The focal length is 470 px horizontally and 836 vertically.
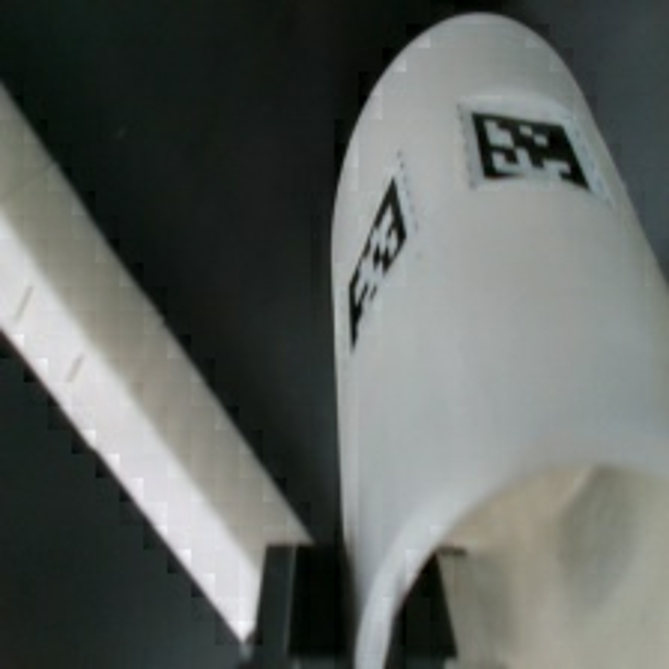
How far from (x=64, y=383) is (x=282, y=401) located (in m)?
0.08

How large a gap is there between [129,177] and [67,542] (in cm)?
11.7

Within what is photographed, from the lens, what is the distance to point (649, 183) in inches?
6.39

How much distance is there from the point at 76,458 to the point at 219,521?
0.08 meters

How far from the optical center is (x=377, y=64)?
15.8cm

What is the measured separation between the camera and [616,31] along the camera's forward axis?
0.493ft

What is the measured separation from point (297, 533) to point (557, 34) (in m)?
0.15

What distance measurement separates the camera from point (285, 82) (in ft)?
0.53

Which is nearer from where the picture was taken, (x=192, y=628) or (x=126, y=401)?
(x=126, y=401)

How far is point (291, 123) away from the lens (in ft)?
0.55

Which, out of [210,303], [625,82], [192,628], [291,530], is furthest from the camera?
[192,628]

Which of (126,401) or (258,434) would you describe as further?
(258,434)

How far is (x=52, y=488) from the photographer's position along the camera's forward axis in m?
0.22

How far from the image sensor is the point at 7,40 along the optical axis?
166mm

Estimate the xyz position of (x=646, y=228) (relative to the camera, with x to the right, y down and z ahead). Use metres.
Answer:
(0.108, -0.020, 0.167)

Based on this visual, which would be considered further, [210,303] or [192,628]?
[192,628]

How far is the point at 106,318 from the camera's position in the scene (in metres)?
0.17

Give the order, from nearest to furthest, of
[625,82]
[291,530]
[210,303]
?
[625,82] < [210,303] < [291,530]

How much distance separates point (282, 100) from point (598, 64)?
4.11 inches

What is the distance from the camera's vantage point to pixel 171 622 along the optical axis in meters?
0.24

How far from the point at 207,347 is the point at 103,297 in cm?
4.0

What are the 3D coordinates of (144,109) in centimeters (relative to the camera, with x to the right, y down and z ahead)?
(-6.9, -4.4, 16.9)

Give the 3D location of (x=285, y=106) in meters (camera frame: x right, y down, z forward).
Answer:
(-0.019, -0.044, 0.165)
